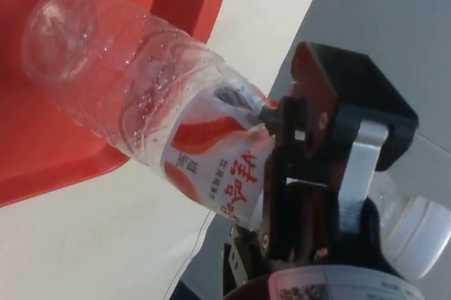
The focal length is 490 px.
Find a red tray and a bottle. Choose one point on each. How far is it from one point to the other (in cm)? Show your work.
Red tray: pixel (19, 150), depth ≈ 31.8 cm
Bottle: pixel (130, 77), depth ≈ 24.5 cm
Difference across the image ≈ 8.8 cm
Depth difference = 31.8 − 24.5 = 7.3 cm
Distance = √(difference across the image² + depth difference²) = √(8.8² + 7.3²) = 11.4 cm
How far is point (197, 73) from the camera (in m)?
0.235
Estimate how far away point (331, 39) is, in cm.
107.9
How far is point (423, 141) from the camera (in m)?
1.056
